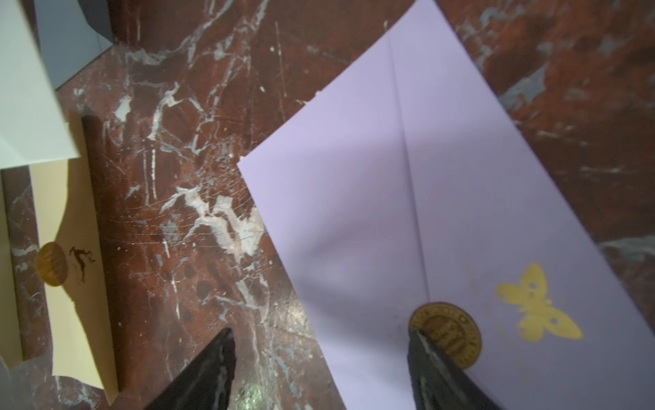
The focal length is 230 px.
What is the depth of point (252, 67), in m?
0.12
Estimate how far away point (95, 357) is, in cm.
16.7
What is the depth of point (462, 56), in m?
0.09
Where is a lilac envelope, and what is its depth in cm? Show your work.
Pixel: (407, 198)
Edge pixels: (321, 347), (558, 190)
Span in the image = √((558 − 321)² + (347 − 190)²) = 284 px
Actual span ≈ 11.2 cm
Depth = focal length × actual span ÷ span in the image = 230 × 11.2 ÷ 284 = 9.1 cm
